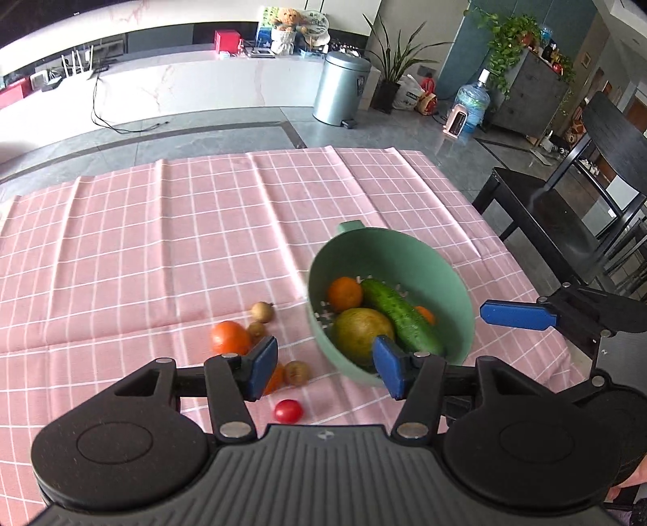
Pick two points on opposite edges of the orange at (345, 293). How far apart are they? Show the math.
Physical size ≈ 4.2 cm
Endpoints: (327, 299), (361, 288)
Apparent size = sqrt((361 - 327)^2 + (299 - 288)^2) = 36 px
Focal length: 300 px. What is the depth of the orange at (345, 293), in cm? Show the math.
Depth = focal length * physical size / apparent size = 300 * 4.2 / 36 = 35.0 cm
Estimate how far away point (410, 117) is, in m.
1.929
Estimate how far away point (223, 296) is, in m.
0.345
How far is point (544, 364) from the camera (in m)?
0.388
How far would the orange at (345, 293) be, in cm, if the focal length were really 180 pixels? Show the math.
Depth = focal length * physical size / apparent size = 180 * 4.2 / 36 = 21.0 cm
